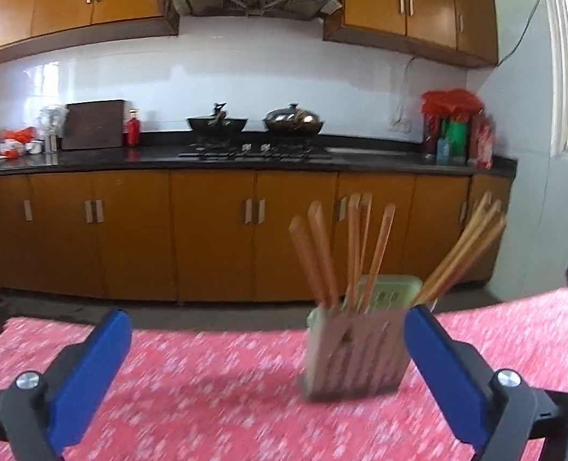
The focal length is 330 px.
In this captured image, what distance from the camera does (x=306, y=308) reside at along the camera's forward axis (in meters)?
1.685

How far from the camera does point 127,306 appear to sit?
61.71 inches

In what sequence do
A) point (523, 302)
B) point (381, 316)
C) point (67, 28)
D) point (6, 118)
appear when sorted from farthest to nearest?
point (6, 118) → point (67, 28) → point (523, 302) → point (381, 316)

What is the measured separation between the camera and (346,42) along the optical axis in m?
1.780

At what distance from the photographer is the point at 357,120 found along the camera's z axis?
196.9cm

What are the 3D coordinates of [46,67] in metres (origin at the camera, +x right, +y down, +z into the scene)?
(-1.541, -1.060, 1.551)

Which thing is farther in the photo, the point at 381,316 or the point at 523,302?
the point at 523,302

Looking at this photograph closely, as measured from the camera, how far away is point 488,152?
164.2 cm

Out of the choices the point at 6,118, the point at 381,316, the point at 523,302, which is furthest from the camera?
the point at 6,118

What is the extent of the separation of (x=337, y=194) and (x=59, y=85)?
1840 millimetres

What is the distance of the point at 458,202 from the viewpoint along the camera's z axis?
1628mm

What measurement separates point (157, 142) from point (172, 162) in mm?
581

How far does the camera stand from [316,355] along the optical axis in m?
0.335

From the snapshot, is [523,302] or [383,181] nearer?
[523,302]

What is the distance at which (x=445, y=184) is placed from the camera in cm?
158.2

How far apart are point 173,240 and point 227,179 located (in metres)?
0.379

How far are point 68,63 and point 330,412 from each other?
2.265 meters

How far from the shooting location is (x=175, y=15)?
4.865ft

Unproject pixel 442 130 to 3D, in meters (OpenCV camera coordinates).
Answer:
(1.037, -0.641, 1.920)

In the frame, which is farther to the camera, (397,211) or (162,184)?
(397,211)

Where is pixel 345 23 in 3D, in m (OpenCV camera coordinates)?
(0.328, -1.057, 1.447)

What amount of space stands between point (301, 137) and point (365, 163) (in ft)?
1.174

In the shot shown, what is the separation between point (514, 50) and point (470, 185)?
95.9 cm
